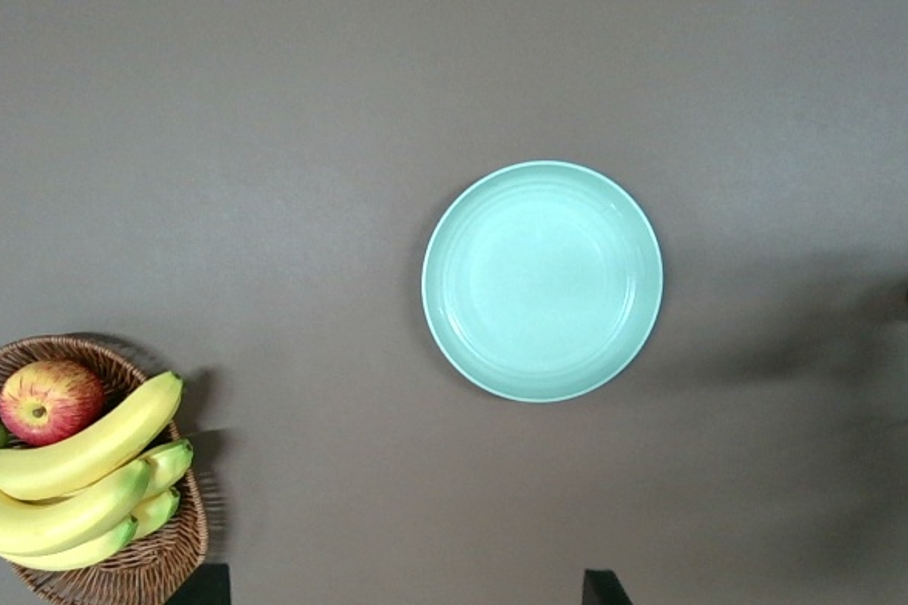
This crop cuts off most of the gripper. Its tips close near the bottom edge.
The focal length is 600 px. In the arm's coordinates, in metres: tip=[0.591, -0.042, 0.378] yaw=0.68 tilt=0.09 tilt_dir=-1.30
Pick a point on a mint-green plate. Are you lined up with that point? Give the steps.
Mint-green plate: at (544, 281)
Where the gripper would land: (448, 374)
Error right in the picture ≈ 0.083 m
Error up in the picture ≈ 0.081 m
Picture right, in the arm's axes = (cos(yaw), sin(yaw)) = (cos(0.68), sin(0.68)) = (0.778, 0.629)
Picture up, in the arm's axes = (-sin(yaw), cos(yaw)) = (-0.629, 0.778)
Move = error right × picture right + error up × picture up = 0.083 × (0.778, 0.629) + 0.081 × (-0.629, 0.778) = (0.014, 0.115) m
New position = tip + move = (0.591, -0.042) + (0.014, 0.115) = (0.605, 0.073) m
Distance to move = √(0.014² + 0.115²) = 0.116 m
Lined up (within 0.02 m)? 0.116 ≥ 0.02, so no
